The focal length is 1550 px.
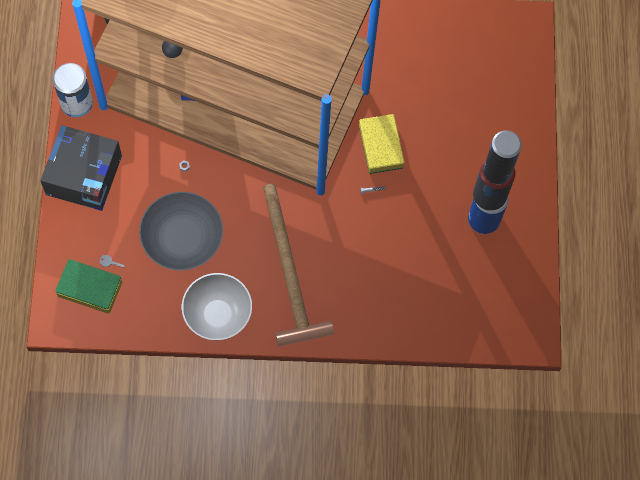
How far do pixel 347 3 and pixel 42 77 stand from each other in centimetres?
139.2

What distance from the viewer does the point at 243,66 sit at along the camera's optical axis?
2719mm

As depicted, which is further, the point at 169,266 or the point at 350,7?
the point at 169,266

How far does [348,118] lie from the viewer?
10.339 feet

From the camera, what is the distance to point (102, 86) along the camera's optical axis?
10.078 ft

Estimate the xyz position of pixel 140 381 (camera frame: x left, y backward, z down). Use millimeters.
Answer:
(426, -3673, 336)

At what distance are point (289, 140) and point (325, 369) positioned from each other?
2.500ft

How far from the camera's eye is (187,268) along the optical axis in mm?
3012

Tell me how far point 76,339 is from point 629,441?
139.6cm

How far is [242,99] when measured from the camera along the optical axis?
9.609 ft

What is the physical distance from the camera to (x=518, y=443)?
364.3 cm

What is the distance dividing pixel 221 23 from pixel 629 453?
5.082 feet

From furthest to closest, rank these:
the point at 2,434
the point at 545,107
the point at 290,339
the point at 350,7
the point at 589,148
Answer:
the point at 589,148
the point at 2,434
the point at 545,107
the point at 290,339
the point at 350,7

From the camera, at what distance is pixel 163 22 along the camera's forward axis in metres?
2.745

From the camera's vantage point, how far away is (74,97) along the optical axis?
3.066m

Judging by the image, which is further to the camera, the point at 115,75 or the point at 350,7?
the point at 115,75

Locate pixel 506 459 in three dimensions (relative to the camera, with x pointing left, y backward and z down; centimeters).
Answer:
(-43.7, -362.9, 51.4)
